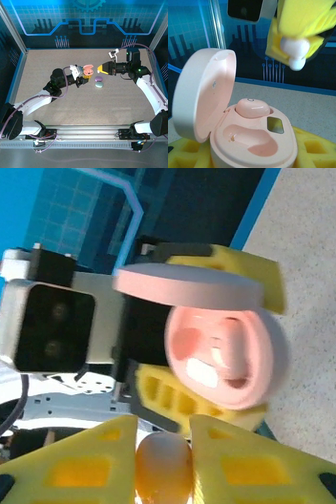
1. Please estimate the fingertips' distance from the pale earbud at (162, 475). I need it in cm.
1.5 cm
2. Does the open case at (226, 348) sit on the left-hand side of the gripper in this picture? (Y/N)
N
